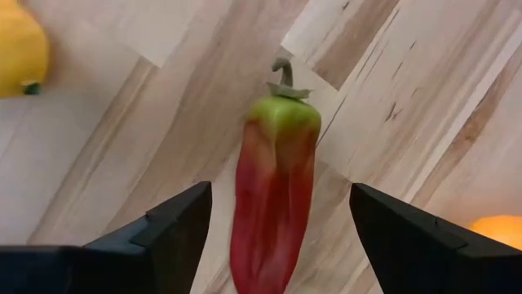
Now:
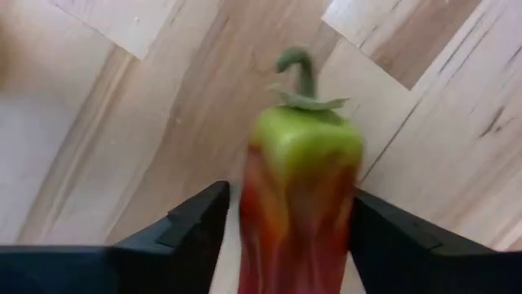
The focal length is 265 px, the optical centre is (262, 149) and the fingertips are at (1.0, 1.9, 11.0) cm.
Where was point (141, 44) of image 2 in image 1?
[161, 57]
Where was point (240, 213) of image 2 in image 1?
[236, 173]
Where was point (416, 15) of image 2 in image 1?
[337, 44]
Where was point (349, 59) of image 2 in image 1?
[299, 70]
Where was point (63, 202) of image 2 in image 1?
[90, 174]
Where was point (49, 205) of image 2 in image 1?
[79, 174]
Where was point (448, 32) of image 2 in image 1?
[358, 54]
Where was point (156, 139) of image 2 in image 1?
[167, 123]
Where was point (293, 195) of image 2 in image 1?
[279, 146]
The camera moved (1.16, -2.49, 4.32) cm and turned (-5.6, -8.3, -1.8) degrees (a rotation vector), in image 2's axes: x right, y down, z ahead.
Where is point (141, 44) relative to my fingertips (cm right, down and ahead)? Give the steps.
Match in image 1: (161, 57)
Lens distortion: small
Without the rotation = (161, 57) rotated by (5.6, 8.3, 1.8) degrees = (203, 29)
Disparity in x = 203 - 141 = 62 px
Pixels from centre = 203 - 262 = -59 px
Depth = (focal length * move right - pixels from centre * move ahead) / disparity = (265 * 1.16 - (-59) * 4.32) / 62 = (307.4 - (-254.88)) / 62 = 562.28 / 62 = 9.1 cm
Right of the camera = (x - centre x) * depth / focal length = (141 - 262) * 9.1 / 265 = -4.2 cm
Down from the camera = (y - centre y) * depth / focal length = (44 - 149) * 9.1 / 265 = -3.6 cm
Offset = (right, down, depth) - fingertips = (-4.2, -3.6, 9.1) - (1.0, 1.9, 11.0) = (-5.2, -5.5, -1.9) cm
If I closed now, would that point be between the fingertips? no
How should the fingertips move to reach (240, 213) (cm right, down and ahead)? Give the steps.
Match in image 1: (236, 173)
Lens distortion: small
Without the rotation = (236, 173) rotated by (5.6, 8.3, 1.8) degrees = (274, 147)
Disparity in y = 147 - 213 = -66 px
Pixels from centre = 147 - 149 = -2 px
Depth = (focal length * move down - pixels from centre * move ahead) / disparity = (265 * (-2.49) - (-2) * 4.32) / (-66) = (-659.85 - (-8.64)) / (-66) = -651.21 / (-66) = 9.9 cm
Right of the camera = (x - centre x) * depth / focal length = (240 - 262) * 9.9 / 265 = -0.8 cm
Down from the camera = (y - centre y) * depth / focal length = (213 - 149) * 9.9 / 265 = 2.4 cm
Offset = (right, down, depth) - fingertips = (-0.8, 2.4, 9.9) - (1.0, 1.9, 11.0) = (-1.8, 0.5, -1.1) cm
If I closed now, would that point be between the fingertips? yes
